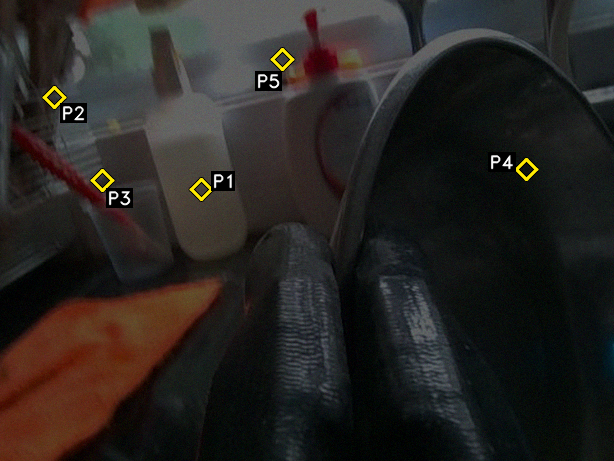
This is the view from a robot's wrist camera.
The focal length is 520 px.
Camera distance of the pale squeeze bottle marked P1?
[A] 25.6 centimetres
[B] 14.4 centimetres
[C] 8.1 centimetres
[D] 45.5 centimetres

D

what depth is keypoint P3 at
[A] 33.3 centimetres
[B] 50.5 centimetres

B

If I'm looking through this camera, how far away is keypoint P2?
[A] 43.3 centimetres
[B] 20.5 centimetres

A

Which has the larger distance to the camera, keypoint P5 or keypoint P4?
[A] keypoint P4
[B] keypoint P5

B

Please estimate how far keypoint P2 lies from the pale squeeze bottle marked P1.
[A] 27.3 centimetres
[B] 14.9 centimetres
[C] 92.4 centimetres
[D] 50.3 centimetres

B

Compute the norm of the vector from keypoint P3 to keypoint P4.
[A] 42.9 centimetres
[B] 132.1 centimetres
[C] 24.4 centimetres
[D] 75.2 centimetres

A

